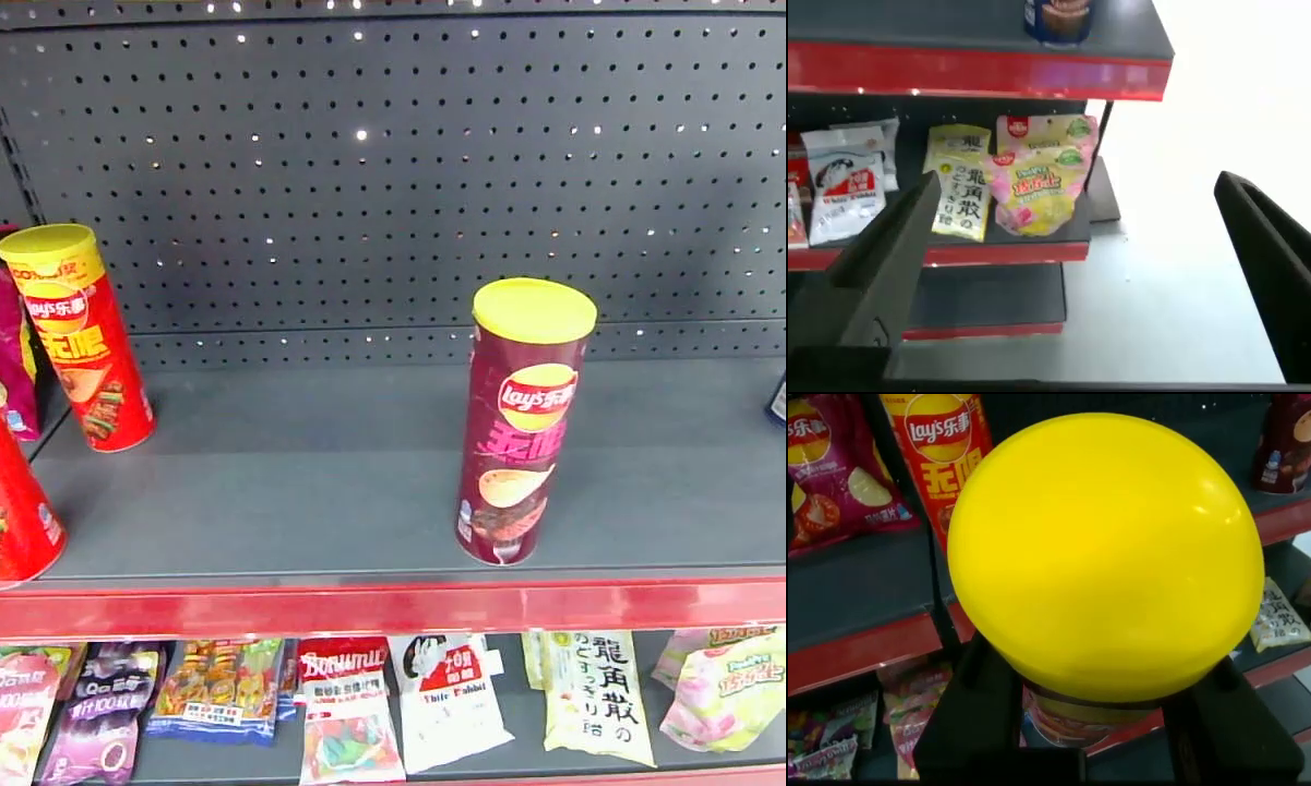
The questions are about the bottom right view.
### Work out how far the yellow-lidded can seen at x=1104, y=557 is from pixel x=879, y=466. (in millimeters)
498mm.

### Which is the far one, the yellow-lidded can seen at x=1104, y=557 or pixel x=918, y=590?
Pixel x=918, y=590.

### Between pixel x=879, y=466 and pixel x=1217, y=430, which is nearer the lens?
Pixel x=879, y=466.

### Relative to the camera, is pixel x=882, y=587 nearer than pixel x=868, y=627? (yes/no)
No.

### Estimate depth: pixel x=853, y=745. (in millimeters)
633mm.

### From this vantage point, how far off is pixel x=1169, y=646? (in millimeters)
65mm.

